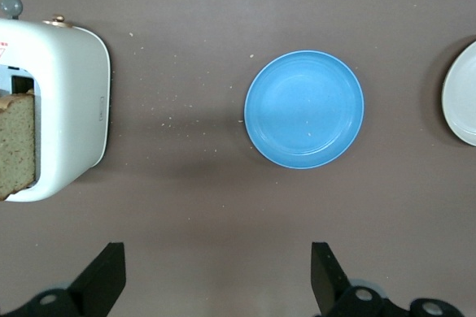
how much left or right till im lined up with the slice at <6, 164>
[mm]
240 to the left
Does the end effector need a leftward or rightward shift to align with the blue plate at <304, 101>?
right
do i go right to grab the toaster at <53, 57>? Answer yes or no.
no
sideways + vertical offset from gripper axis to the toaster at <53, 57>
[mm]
204 to the left; 128 up
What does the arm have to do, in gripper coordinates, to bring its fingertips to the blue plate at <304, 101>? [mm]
120 to the right; 77 up; 381 forward
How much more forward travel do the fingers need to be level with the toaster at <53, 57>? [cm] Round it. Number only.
21
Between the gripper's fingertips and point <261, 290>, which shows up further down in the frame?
point <261, 290>
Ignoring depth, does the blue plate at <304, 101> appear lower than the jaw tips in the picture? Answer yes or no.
no
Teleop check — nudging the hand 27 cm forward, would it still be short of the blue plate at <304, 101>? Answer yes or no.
yes
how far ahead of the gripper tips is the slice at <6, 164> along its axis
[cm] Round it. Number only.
17
